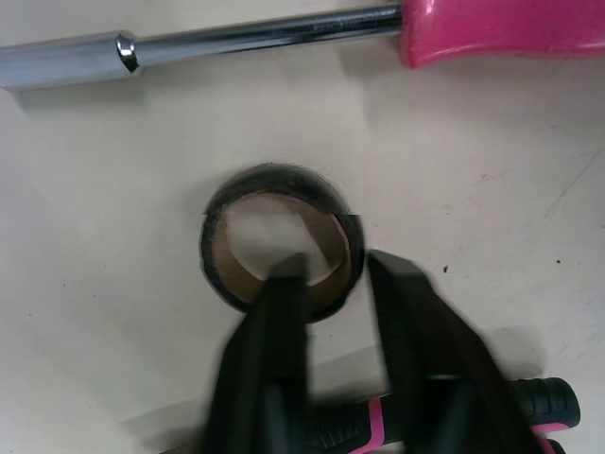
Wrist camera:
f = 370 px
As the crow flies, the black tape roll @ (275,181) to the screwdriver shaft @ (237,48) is 2.7 centimetres.
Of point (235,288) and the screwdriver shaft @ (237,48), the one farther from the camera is point (235,288).
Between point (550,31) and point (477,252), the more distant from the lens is point (477,252).
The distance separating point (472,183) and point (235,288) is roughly 6.5 centimetres.
